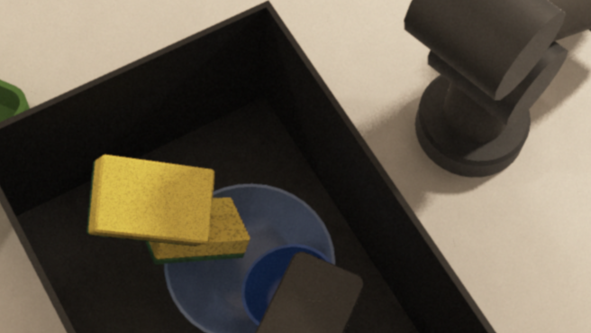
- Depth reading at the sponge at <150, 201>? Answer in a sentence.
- The sponge at <150, 201> sits 0.923 m from the camera.
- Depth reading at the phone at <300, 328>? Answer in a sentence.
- The phone at <300, 328> sits 0.930 m from the camera.
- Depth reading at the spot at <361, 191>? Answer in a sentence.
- The spot at <361, 191> sits 0.993 m from the camera.
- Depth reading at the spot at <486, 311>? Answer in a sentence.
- The spot at <486, 311> sits 1.049 m from the camera.
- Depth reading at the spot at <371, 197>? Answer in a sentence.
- The spot at <371, 197> sits 0.973 m from the camera.
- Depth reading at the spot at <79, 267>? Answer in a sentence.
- The spot at <79, 267> sits 1.052 m from the camera.
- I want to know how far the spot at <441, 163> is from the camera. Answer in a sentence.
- The z-distance from the camera to the spot at <441, 163> is 1.107 m.
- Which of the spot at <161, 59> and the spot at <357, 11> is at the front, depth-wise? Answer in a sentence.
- The spot at <161, 59> and the spot at <357, 11> differ in depth, and the closer of them is the spot at <161, 59>.
